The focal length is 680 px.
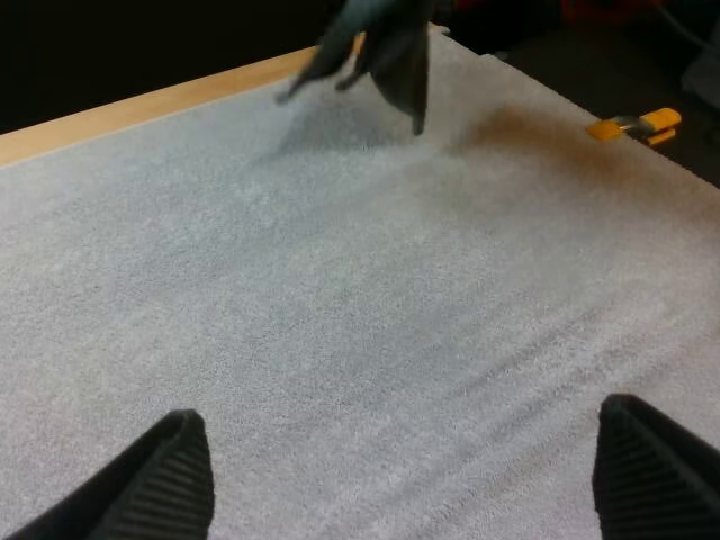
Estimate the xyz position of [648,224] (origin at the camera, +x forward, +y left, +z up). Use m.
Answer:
(0.654, -0.259, 0.055)

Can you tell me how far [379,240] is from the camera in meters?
0.612

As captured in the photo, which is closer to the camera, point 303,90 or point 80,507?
point 80,507

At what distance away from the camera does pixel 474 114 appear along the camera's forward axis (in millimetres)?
776

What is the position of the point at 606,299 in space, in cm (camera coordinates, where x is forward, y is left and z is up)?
(57.6, -19.4, -1.5)

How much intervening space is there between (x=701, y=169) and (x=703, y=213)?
139 millimetres

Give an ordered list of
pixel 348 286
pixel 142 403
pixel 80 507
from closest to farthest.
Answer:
1. pixel 80 507
2. pixel 142 403
3. pixel 348 286

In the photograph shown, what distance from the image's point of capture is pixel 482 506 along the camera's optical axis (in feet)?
1.434

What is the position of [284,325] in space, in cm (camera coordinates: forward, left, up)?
(53.5, 7.1, -3.4)

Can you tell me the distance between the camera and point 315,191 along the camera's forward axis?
656 millimetres

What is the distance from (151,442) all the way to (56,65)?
0.858 metres

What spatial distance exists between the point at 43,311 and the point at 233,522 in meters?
0.236

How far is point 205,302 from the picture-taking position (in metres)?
0.547

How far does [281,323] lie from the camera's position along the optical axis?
53.5cm

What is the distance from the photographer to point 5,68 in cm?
79.8

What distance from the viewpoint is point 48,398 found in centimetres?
47.5

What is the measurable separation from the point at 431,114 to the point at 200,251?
0.323m

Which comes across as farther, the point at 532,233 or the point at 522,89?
the point at 522,89

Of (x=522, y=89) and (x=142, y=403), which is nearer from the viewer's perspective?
(x=142, y=403)

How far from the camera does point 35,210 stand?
612 mm

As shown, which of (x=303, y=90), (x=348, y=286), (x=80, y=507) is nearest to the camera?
(x=80, y=507)

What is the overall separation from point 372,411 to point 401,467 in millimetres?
47

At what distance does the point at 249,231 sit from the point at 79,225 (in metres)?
0.146
